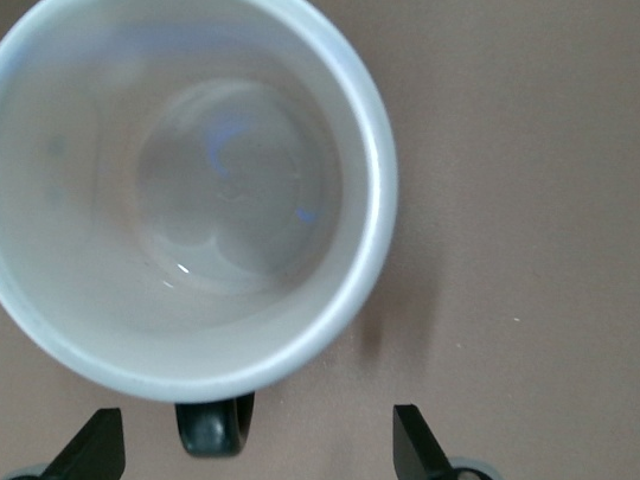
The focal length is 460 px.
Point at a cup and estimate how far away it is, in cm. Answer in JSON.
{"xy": [180, 170], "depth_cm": 17.9}
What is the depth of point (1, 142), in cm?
10.4
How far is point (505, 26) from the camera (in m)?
0.171
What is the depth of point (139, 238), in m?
0.178
